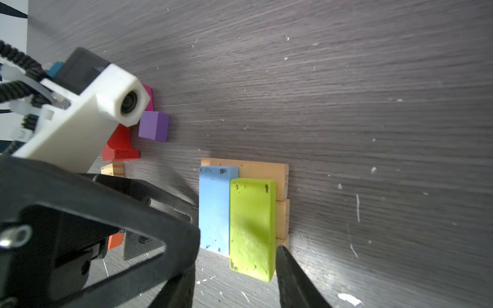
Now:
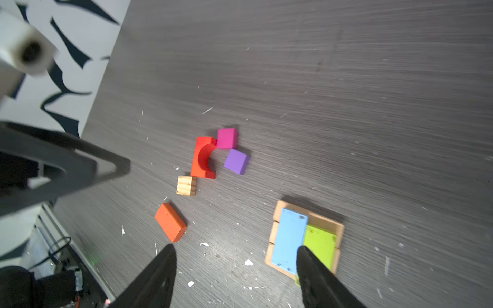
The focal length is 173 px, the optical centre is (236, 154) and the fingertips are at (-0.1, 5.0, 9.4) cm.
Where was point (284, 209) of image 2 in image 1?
[203, 167]
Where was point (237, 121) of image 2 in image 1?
[149, 74]
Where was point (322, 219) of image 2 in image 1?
[260, 165]
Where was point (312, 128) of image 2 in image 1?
[230, 45]
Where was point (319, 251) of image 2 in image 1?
[252, 213]
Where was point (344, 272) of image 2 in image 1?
[302, 233]
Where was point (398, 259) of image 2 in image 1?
[373, 192]
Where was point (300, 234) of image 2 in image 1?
[225, 197]
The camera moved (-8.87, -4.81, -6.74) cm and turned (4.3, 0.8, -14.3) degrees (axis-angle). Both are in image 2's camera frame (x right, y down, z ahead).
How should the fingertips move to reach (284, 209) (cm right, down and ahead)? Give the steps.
Same point in image 1: (203, 167)
Lens distortion: small
With the camera's turn undone = (203, 167) rotated by (-4.3, -0.8, 14.3) degrees = (196, 171)
Parallax in x = 196 - 284 = -88 px
Pixels from centre = 196 - 236 = -40 px
Depth = (focal length * move right - pixels from centre * move ahead) / parallax = (173 * (-8.87) - (-40) * (-6.74)) / (-88) = (-1534.51 - 269.6) / (-88) = -1804.11 / (-88) = 20.5 cm
Right of the camera ≈ 5.7 cm
Down from the camera ≈ 6.1 cm
From the fingertips = (right, down, depth) - fingertips = (5.7, 6.1, 20.5) - (-0.1, 5.0, 9.4) = (5.8, 1.1, 11.1) cm
Between the fingers? no
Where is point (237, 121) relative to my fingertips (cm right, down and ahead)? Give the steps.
Same point in image 1: (149, 74)
Lens distortion: small
With the camera's turn undone = (149, 74) rotated by (-4.3, -0.8, 14.3) degrees = (169, 70)
Parallax in x = 169 - 237 = -68 px
Pixels from centre = 169 - 236 = -67 px
Depth = (focal length * move right - pixels from centre * move ahead) / parallax = (173 * (-8.87) - (-67) * (-6.74)) / (-68) = (-1534.51 - 451.58) / (-68) = -1986.09 / (-68) = 29.2 cm
Right of the camera ≈ 0.2 cm
Down from the camera ≈ -5.3 cm
From the fingertips = (right, down, depth) - fingertips = (0.2, -5.3, 29.2) - (-0.1, 5.0, 9.4) = (0.3, -10.3, 19.8) cm
Between the fingers? no
